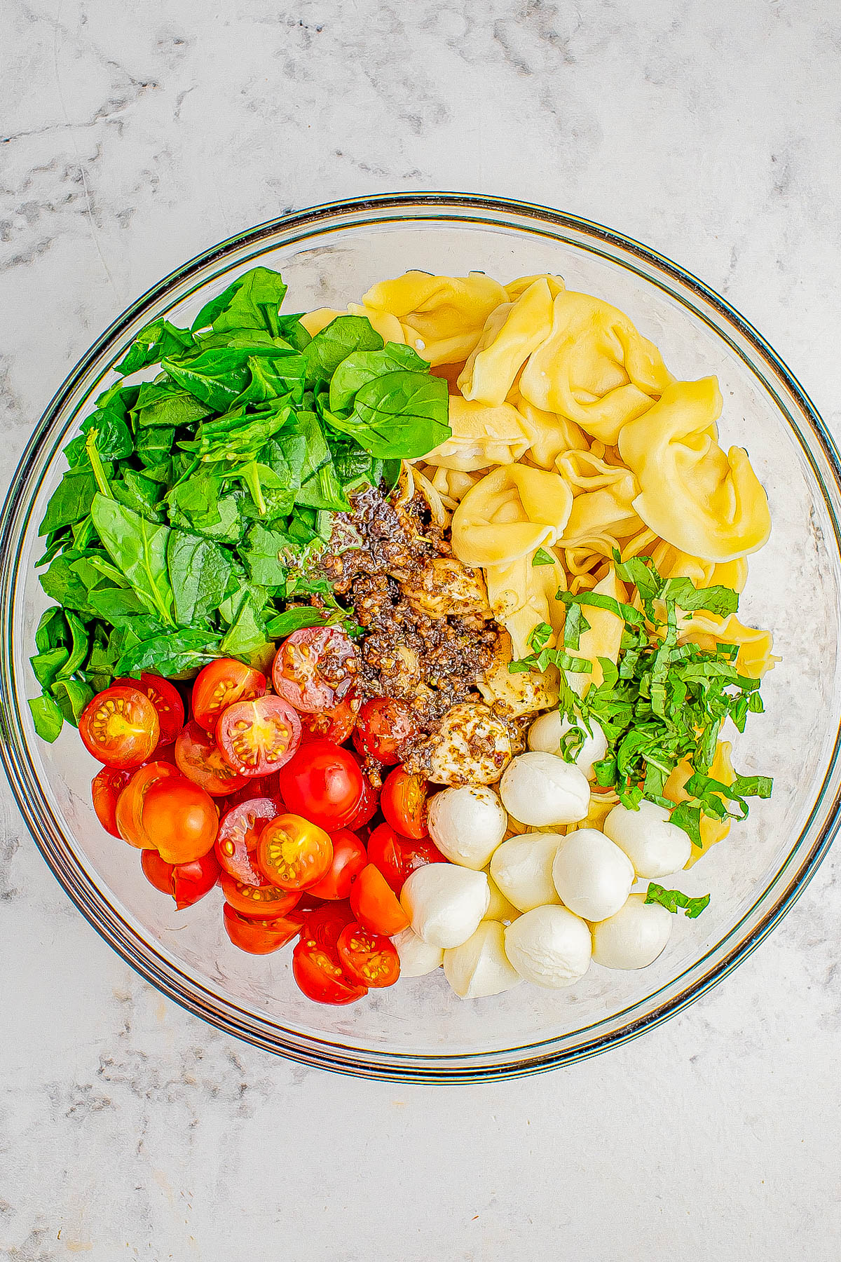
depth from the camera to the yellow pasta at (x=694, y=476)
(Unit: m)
0.323 metres from the camera.
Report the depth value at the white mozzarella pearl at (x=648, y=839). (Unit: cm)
The white mozzarella pearl at (x=648, y=839) sits about 31.9 centimetres away.
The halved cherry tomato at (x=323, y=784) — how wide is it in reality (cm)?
It's about 2.5 centimetres across.
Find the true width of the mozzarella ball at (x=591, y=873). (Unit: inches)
About 1.0 inches, judging by the image.
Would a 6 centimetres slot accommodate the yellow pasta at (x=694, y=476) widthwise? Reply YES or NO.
YES
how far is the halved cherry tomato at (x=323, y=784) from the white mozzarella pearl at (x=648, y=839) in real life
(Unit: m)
Straight line: 0.095 metres.
